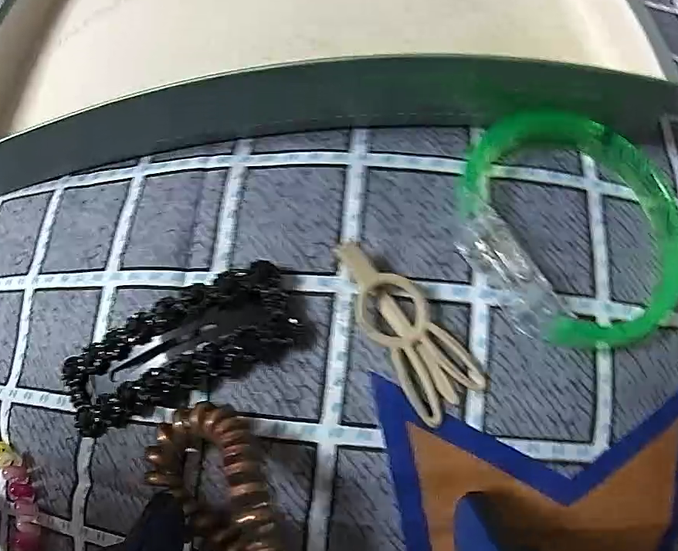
[request] Which is the more distant of the spot at pixel (478, 290) and the spot at pixel (386, 9)?
[reply] The spot at pixel (386, 9)
[request] Give me the range from the camera to the spot at pixel (568, 375).
[reply] Approx. 12.2 centimeters
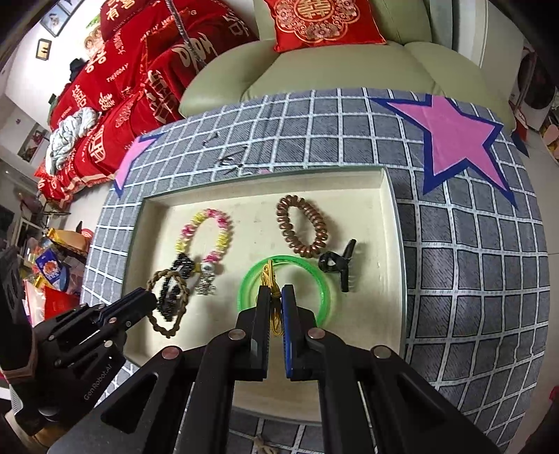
[request] Which is the more distant of the spot at pixel (234, 204) and the spot at pixel (292, 279)?
[reply] The spot at pixel (234, 204)
[request] Give me the range from the camera to the spot at pixel (248, 247).
[reply] Approx. 21.0 centimeters
